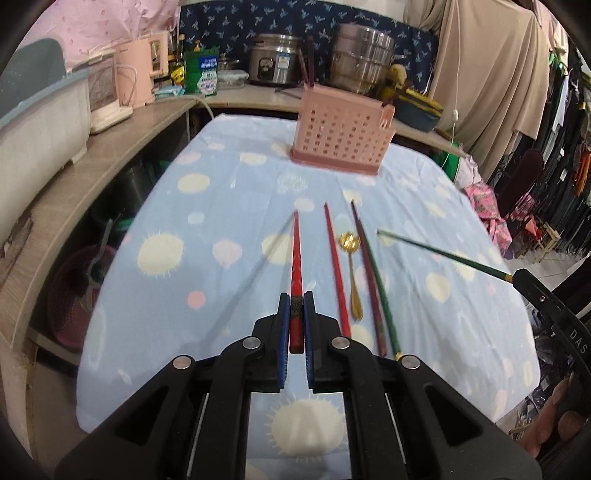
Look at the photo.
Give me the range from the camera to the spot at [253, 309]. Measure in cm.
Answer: 21.1
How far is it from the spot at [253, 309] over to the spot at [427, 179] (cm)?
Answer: 51.7
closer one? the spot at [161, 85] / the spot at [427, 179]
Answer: spot at [427, 179]
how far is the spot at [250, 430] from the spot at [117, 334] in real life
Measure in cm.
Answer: 15.6
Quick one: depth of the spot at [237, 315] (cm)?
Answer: 20.4
